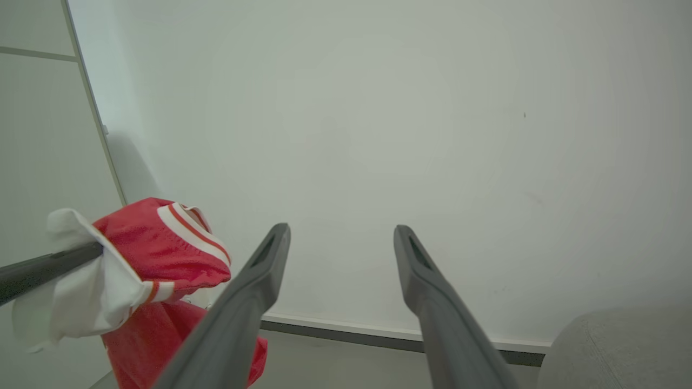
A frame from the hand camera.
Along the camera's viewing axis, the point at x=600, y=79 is 42 cm out.
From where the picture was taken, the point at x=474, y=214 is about 57 cm away.
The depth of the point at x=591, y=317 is 34 cm.
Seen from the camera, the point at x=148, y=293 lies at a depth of 17 cm.
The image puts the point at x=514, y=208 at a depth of 54 cm.
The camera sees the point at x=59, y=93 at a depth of 60 cm.
